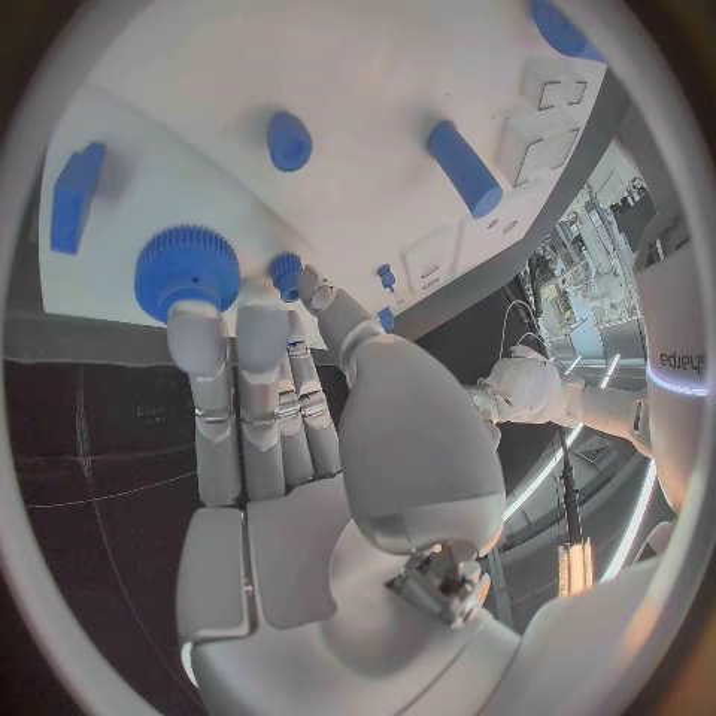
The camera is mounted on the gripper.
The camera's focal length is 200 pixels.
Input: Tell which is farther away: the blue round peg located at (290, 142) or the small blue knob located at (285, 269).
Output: the small blue knob
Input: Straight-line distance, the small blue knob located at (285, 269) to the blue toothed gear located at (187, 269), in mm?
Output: 59 millimetres
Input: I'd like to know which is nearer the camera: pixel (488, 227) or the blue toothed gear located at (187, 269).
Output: the blue toothed gear located at (187, 269)
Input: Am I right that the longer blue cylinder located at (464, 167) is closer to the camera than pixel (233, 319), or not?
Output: yes
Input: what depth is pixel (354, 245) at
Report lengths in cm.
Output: 13.0 centimetres
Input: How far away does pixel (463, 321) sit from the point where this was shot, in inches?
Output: 30.4 inches
